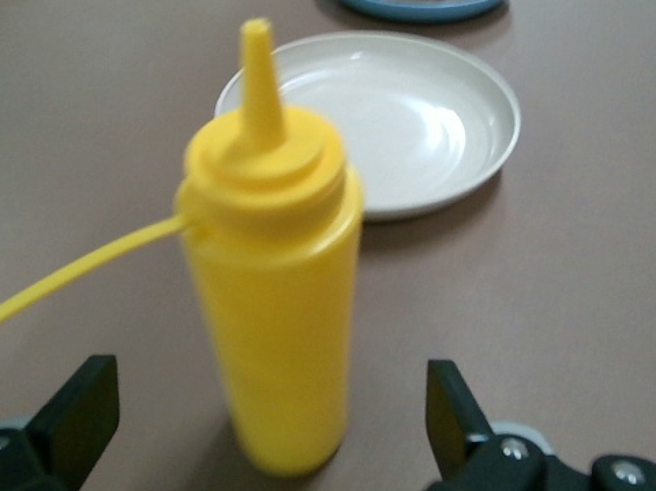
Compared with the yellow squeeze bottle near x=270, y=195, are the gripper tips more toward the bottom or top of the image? bottom
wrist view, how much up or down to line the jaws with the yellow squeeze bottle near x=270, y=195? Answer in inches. 2.4 in up
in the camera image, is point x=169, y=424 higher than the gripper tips no
